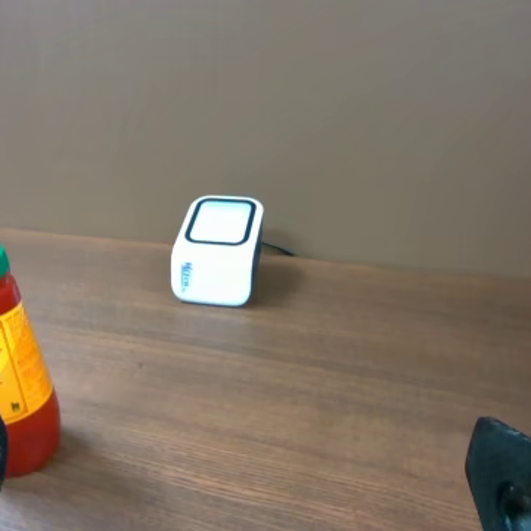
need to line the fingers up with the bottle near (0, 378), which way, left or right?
Left.

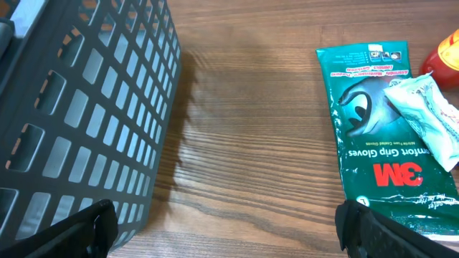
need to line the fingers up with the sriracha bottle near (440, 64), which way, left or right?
Right.

